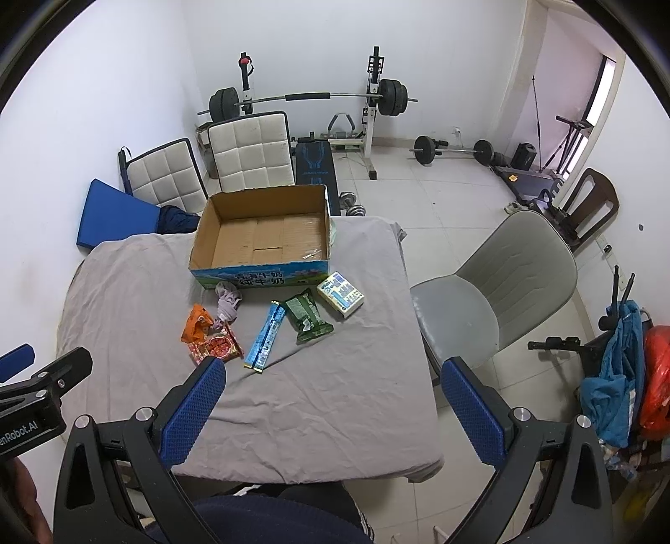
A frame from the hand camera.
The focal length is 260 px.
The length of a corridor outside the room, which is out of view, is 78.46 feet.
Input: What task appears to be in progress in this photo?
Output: Someone appears to be using grippers to handle small items on a table, possibly to pack them into a box.
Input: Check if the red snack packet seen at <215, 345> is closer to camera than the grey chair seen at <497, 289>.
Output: yep
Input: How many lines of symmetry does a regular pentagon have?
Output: Five lines of symmetry.
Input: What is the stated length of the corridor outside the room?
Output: 78.46 feet.
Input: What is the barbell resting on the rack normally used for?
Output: Weight training.
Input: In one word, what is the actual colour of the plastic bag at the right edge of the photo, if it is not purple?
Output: Red.
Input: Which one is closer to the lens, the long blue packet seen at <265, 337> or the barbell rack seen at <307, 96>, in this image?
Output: long blue packet
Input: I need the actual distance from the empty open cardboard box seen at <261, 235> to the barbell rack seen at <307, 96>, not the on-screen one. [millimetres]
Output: 1508
